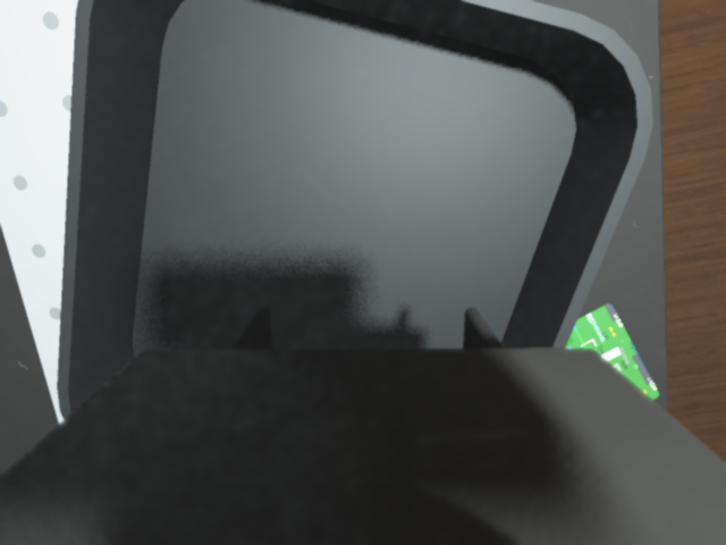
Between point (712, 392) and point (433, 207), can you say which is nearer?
point (433, 207)

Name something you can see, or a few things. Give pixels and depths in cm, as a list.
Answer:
- bin [338,174]: 29.2 cm

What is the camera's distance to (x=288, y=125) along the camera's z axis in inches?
11.21

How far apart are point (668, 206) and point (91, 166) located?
103.0cm

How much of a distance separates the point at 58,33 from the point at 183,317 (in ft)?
0.644

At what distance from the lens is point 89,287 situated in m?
0.261

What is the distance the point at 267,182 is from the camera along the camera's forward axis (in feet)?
0.970

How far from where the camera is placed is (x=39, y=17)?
0.277 meters

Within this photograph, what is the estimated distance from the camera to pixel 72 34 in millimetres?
278

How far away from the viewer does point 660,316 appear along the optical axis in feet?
1.026

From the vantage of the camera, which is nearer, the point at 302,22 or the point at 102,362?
the point at 302,22

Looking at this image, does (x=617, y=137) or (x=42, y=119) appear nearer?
(x=617, y=137)

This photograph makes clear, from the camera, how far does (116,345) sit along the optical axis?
311mm

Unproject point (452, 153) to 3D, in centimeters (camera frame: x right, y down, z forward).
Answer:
(5.7, -7.5, 28.5)

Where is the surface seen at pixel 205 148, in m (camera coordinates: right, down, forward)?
(-0.102, -0.081, 0.291)

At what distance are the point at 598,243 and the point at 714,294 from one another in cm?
97.7

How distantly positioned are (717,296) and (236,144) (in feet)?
3.580

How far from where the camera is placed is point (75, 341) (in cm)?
26.1
